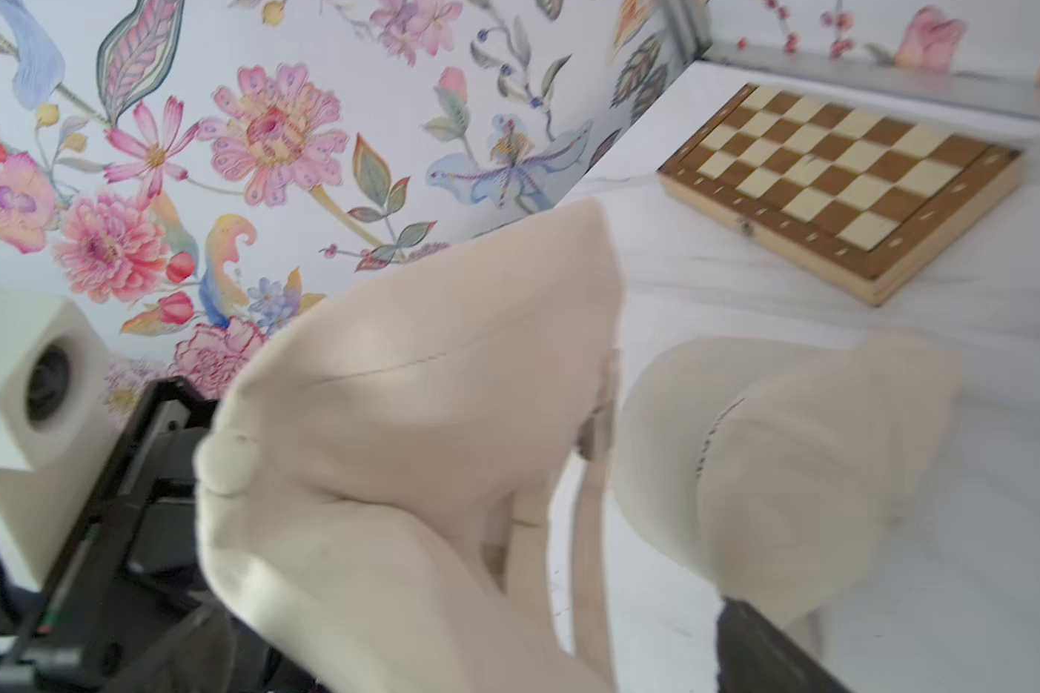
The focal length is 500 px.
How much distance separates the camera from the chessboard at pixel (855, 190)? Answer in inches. 14.8 in
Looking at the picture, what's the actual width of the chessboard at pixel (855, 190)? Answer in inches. 5.6 in
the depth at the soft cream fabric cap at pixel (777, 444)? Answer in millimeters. 268 mm
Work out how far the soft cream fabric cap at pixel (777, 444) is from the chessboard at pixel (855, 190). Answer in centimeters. 23.1 cm
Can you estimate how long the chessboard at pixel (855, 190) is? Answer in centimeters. 24.1 cm
